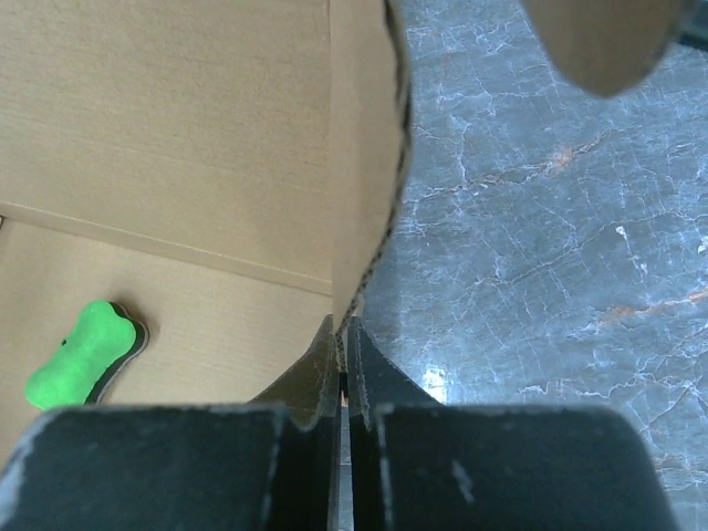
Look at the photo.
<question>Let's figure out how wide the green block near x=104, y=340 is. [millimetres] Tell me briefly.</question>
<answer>To fit around the green block near x=104, y=340, the fingers should spread 37 millimetres.</answer>
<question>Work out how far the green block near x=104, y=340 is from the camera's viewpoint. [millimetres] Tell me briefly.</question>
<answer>The distance from the camera to the green block near x=104, y=340 is 251 millimetres.</answer>
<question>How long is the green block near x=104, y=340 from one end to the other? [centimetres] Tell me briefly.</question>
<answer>The longest visible dimension of the green block near x=104, y=340 is 6.9 centimetres.</answer>
